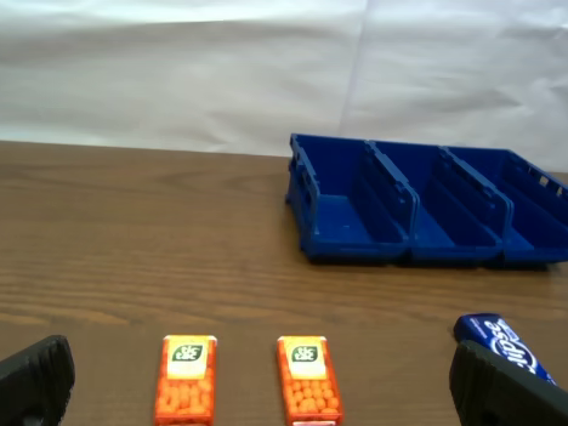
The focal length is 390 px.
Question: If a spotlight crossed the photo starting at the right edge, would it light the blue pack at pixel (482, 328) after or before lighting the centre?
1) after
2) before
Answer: 2

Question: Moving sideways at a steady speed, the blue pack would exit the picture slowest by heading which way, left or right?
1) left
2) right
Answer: 1

